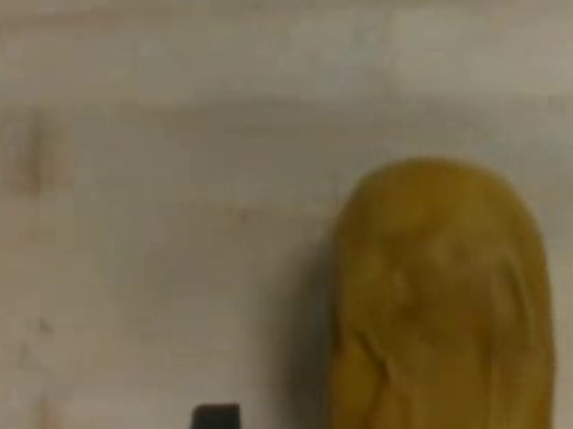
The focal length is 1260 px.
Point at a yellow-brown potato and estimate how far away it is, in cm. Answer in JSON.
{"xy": [442, 365], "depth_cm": 25.4}
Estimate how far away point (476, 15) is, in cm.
32.2
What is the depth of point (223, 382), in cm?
30.9
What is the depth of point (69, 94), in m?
0.322
